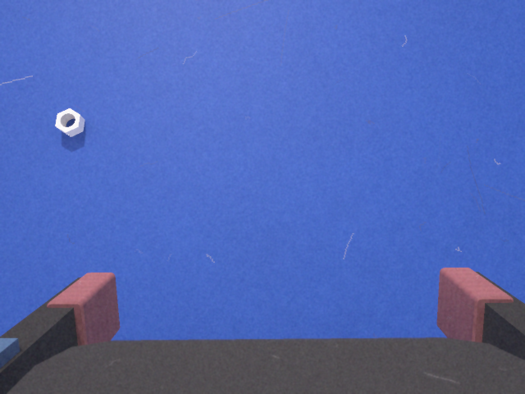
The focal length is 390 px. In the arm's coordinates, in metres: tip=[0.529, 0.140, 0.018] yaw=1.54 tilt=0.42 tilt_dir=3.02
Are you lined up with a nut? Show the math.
Nut: at (67, 116)
Going straight down, the gripper lands at: (272, 298)
Error right in the picture ≈ -0.087 m
Error up in the picture ≈ 0.076 m
Picture right, in the arm's axes = (cos(yaw), sin(yaw)) = (cos(1.54), sin(1.54)) = (0.031, 1.000)
Picture up, in the arm's axes = (-sin(yaw), cos(yaw)) = (-1.000, 0.031)
Move = error right · picture right + error up · picture up = -0.087 · (0.031, 1.000) + 0.076 · (-1.000, 0.031) = (-0.079, -0.085) m
Target = tip + move = (0.529, 0.140) + (-0.079, -0.085) = (0.450, 0.055) m
Distance to move = √((-0.079)² + (-0.085)²) = 0.116 m
Lined up (within 0.02 m)? 0.116 ≥ 0.02, so no
